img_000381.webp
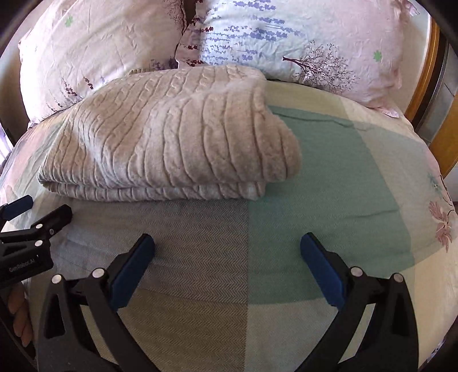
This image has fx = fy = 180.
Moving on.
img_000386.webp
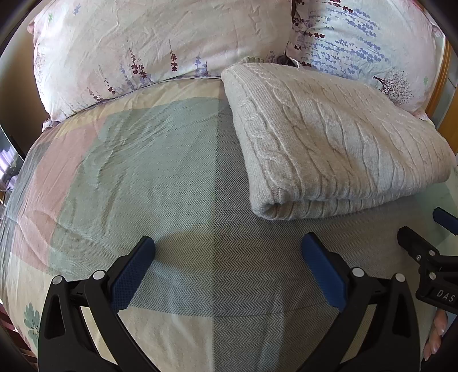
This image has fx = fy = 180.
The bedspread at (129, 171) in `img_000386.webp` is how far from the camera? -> 5.3 inches
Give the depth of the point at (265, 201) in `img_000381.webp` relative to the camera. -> 5.4 inches
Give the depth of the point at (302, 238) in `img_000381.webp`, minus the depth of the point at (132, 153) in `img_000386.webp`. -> -1.3 inches
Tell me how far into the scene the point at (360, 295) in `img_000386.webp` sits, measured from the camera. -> 1.7 inches
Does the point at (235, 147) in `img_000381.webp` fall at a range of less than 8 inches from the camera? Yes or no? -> yes
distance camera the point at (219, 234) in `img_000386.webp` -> 4.2 inches
